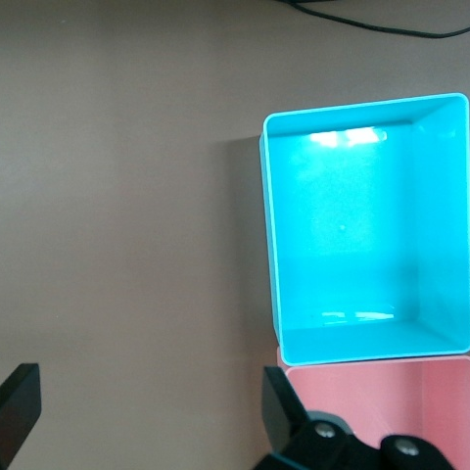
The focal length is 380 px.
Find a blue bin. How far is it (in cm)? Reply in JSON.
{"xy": [367, 181], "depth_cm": 54.4}
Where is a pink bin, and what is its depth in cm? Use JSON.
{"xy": [417, 397], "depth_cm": 56.9}
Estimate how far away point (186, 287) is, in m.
0.58
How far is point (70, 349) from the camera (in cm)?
59.8
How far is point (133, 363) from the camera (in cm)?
59.5
